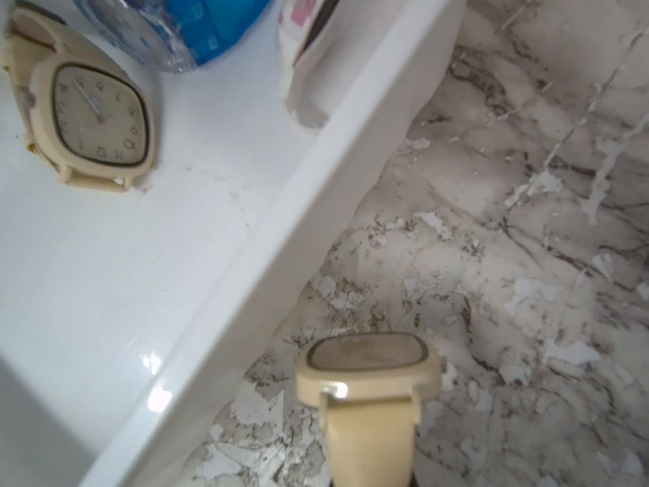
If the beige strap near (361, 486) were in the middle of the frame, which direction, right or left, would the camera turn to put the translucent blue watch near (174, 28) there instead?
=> Left
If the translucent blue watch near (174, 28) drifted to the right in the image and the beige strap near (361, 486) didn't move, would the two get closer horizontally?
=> Yes
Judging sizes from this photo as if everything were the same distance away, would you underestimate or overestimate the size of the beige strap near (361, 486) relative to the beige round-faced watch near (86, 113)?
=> Overestimate
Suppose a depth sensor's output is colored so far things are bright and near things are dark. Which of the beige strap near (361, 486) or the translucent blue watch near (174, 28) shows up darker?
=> The beige strap
